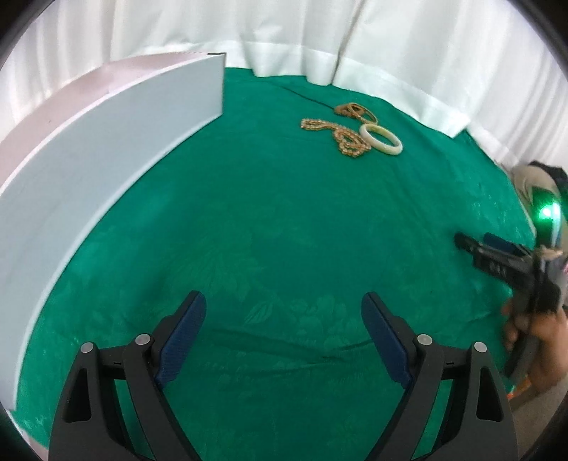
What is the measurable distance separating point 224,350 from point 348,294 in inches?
3.80

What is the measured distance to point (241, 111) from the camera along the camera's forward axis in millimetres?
295

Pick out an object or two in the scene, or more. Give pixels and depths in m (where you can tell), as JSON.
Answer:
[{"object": "green light", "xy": [547, 211]}, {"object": "green cloth", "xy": [269, 227], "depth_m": 0.179}, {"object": "white curtain", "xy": [319, 35]}, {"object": "gold bead necklace", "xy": [337, 136]}, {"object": "white box", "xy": [117, 141], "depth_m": 0.139}, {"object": "cream bangle", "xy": [381, 138]}]

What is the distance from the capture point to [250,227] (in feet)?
0.58

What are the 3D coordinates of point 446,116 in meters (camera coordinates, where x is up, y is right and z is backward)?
(0.336, 0.467, -0.425)

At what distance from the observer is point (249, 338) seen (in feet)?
0.41

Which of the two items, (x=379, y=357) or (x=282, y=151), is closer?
(x=379, y=357)

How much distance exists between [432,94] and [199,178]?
60.2cm

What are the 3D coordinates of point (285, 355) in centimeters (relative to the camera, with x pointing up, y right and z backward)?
(-7.7, 0.1, -12.2)

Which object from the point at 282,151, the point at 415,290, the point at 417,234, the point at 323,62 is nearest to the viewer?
the point at 415,290

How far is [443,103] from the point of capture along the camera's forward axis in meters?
0.40

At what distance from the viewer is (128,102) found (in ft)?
0.42

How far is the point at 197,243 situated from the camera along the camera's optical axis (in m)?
0.16

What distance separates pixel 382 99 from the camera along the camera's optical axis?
1.444 ft

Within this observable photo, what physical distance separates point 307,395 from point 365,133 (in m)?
0.34

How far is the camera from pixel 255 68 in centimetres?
40.8

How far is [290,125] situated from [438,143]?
39.0 cm

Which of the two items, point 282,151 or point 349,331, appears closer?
point 349,331
